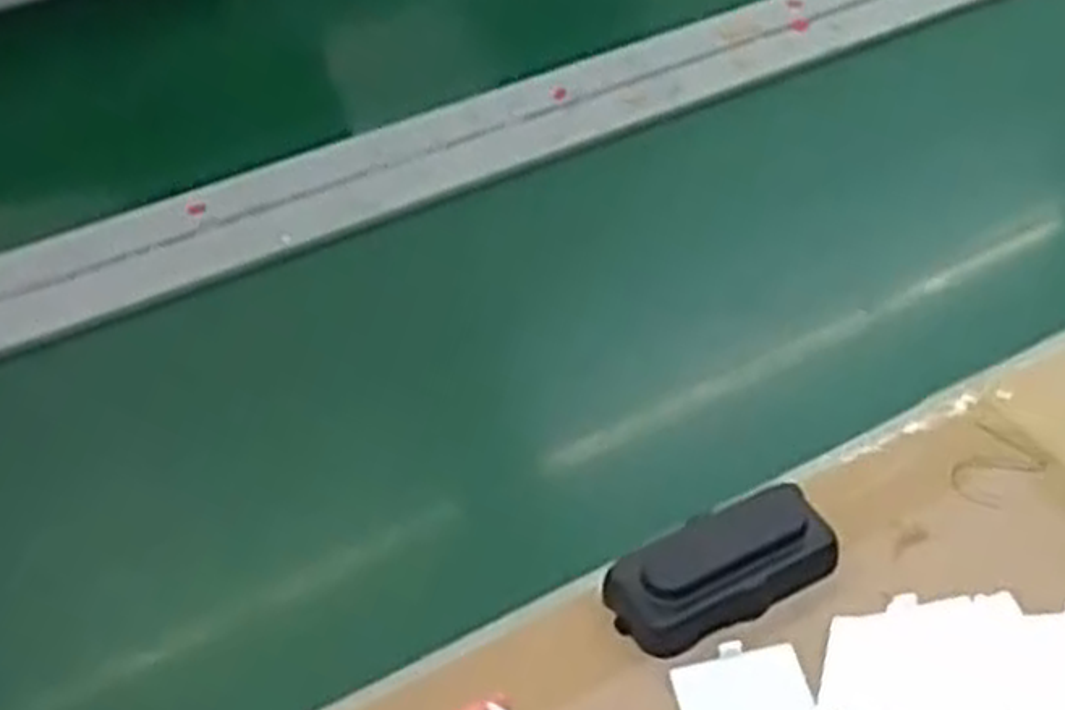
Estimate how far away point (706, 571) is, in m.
0.555
